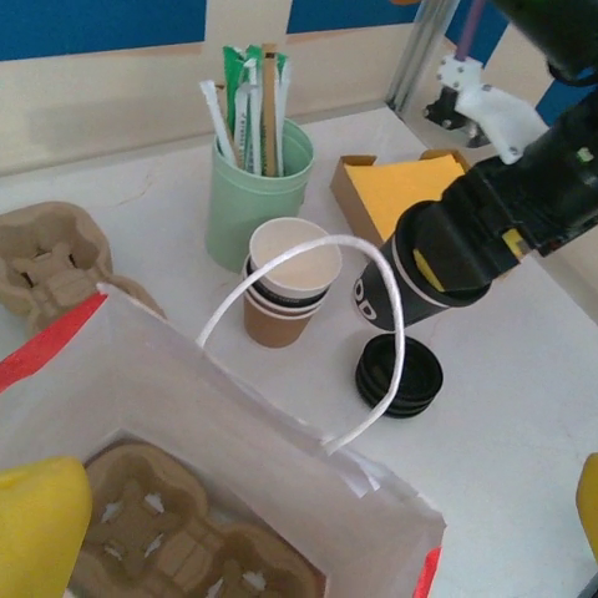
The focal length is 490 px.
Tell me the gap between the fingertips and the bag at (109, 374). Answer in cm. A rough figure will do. 26 centimeters, roughly.
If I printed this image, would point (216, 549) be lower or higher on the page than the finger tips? Point (216, 549) is lower in the image.
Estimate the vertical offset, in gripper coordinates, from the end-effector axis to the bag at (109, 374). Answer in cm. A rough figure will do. It's 11 centimeters down in the gripper's frame.
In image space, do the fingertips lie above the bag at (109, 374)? No.
